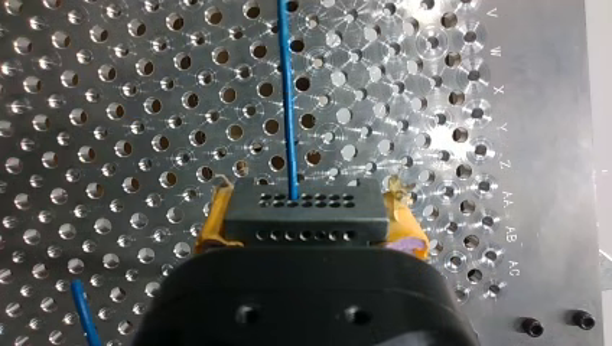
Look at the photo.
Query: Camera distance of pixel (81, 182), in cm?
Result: about 23.6 centimetres
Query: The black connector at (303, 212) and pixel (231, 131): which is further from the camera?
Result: pixel (231, 131)
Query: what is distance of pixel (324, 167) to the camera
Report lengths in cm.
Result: about 23.6 centimetres
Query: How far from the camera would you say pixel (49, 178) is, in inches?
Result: about 9.3 inches
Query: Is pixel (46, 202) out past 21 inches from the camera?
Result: no
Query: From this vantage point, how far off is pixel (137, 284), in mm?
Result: about 245 millimetres
